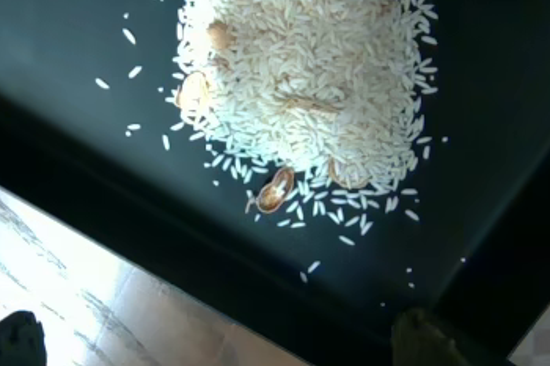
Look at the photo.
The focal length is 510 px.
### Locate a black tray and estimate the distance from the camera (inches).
(24, 14), 7.9 in

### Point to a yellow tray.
I can't spot any yellow tray.

